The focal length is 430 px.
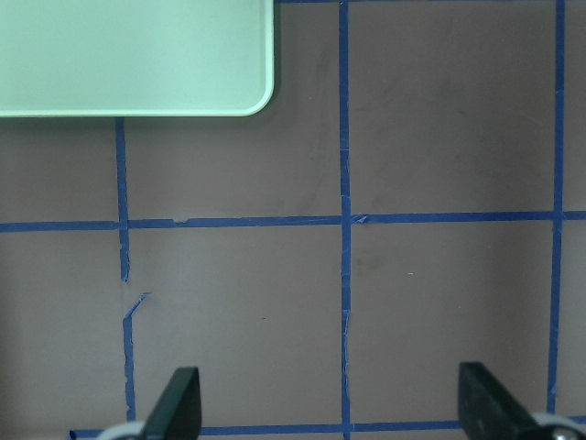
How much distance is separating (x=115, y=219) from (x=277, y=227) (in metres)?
0.176

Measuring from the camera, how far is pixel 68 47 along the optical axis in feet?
1.460

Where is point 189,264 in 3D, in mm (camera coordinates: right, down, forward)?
(-115, 47, 465)

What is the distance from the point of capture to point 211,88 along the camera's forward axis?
1.484ft

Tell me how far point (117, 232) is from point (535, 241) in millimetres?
459

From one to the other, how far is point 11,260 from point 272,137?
12.38 inches

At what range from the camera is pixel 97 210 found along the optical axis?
1.507ft

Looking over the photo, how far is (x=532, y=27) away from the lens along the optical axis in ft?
1.490

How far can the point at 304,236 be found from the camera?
0.465m

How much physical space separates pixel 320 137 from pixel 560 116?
0.864 feet

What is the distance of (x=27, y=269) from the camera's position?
462 mm

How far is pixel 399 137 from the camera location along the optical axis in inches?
18.12

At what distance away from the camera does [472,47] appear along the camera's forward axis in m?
0.455

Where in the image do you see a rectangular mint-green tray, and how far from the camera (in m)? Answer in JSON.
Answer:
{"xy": [127, 56], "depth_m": 0.447}

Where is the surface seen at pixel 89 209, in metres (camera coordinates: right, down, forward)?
(-0.222, -0.013, 0.459)
